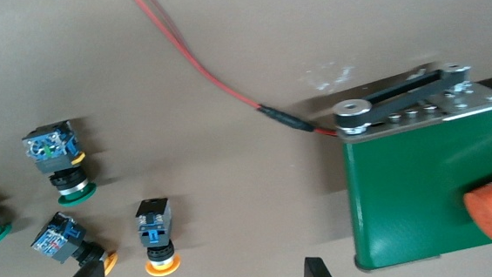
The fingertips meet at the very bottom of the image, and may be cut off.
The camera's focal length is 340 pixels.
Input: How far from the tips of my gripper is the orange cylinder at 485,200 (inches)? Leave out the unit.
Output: 9.9
